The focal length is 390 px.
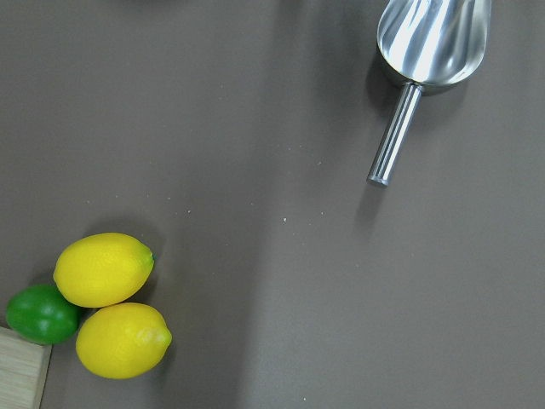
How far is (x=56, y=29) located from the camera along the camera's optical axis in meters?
0.42

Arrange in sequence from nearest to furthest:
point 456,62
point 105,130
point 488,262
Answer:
point 456,62, point 488,262, point 105,130

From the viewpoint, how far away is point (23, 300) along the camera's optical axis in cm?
36.4

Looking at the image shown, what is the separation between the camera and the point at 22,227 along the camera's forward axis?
41.3 cm

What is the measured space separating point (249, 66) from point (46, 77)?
21.8cm

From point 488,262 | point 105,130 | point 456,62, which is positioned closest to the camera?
point 456,62

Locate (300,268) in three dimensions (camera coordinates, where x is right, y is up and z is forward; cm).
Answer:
(2.6, -6.5, 38.8)

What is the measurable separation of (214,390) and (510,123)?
388 millimetres

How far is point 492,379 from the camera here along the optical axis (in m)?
0.37

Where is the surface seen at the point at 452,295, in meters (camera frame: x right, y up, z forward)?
(0.171, -0.088, 0.375)

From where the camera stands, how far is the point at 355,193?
386 mm

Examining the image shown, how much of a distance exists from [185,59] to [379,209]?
0.816ft

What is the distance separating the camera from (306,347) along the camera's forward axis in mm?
384

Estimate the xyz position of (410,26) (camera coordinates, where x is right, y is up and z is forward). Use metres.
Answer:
(0.126, 0.162, 0.362)

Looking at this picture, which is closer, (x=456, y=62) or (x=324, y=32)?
(x=456, y=62)

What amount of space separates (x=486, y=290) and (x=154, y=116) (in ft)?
1.21

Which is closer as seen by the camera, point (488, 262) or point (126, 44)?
point (488, 262)

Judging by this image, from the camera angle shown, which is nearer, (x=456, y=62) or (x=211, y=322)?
(x=456, y=62)

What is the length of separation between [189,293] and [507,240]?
312 mm

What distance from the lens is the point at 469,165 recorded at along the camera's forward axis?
37.8 cm

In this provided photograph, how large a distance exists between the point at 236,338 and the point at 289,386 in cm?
6.9

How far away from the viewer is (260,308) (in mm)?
389

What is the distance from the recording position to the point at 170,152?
1.322 feet
